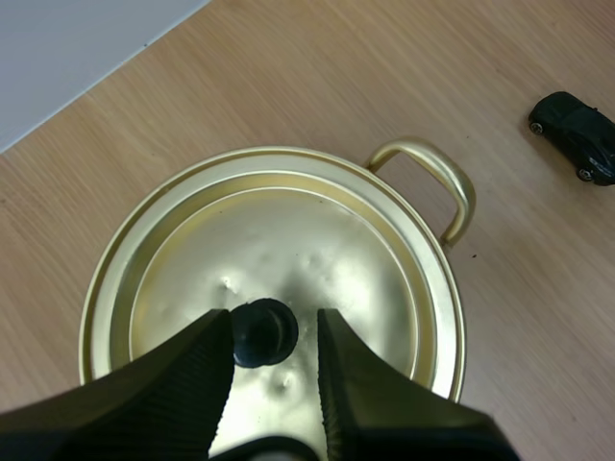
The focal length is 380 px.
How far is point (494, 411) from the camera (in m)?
0.219
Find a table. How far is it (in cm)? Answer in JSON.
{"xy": [336, 78], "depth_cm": 26.6}
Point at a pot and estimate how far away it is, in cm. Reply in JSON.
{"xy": [437, 287], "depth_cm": 16.4}
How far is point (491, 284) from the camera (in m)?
0.232
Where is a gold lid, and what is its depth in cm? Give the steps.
Position in the image: (289, 240)
Opposite edges: (86, 298), (459, 295)
Apparent span = √((459 − 86)² + (298 − 295)²) = 373 px
True span ≈ 16.8 cm
Distance = focal length × true span ÷ apparent span = 380 × 16.8 ÷ 373 = 17.1 cm
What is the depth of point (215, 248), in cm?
18.0
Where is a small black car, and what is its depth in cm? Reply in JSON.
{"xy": [576, 135], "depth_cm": 22.5}
